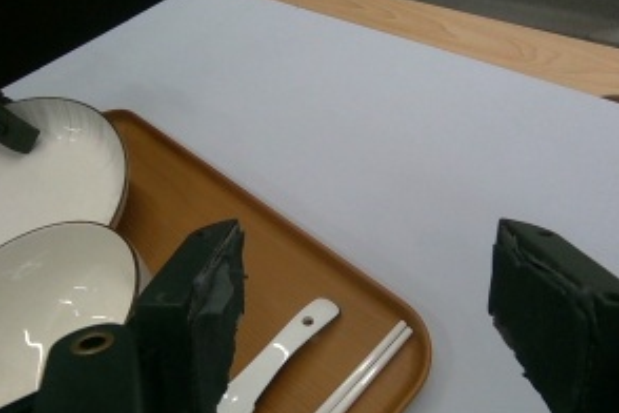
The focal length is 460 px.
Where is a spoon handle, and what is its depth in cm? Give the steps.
Position in the image: (318, 312)
Opposite edges: (238, 395), (329, 301)
Apparent size = sqrt((329 - 238)**2 + (395 - 301)**2) = 131 px
Actual size ~ 6.8 cm
Depth = focal length * actual size / apparent size = 460 * 6.8 / 131 = 23.9 cm
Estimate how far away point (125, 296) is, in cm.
23.5
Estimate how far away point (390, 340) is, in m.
0.23
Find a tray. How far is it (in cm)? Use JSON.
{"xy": [184, 197], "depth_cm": 34.0}
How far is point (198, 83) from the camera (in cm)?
44.7
